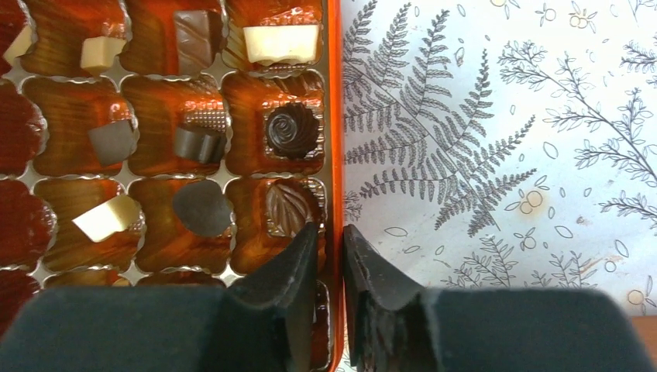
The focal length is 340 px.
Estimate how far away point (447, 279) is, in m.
0.189
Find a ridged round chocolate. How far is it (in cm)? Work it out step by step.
Position in the image: (293, 124)
Endpoints: (292, 103), (292, 159)
Size in pixels = 159 - 103 = 56 px
Physical size ≈ 2.8 cm
Depth = focal length * physical size / size in pixels = 340 * 2.8 / 56 = 17.0 cm
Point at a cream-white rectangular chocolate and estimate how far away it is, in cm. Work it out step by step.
Position in the image: (283, 44)
Endpoints: (281, 25), (282, 62)
Size in pixels = sqrt((282 - 281)^2 + (62 - 25)^2) = 37 px
Physical size ≈ 1.6 cm
Depth = focal length * physical size / size in pixels = 340 * 1.6 / 37 = 14.7 cm
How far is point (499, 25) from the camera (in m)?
0.172
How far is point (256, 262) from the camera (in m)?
0.159
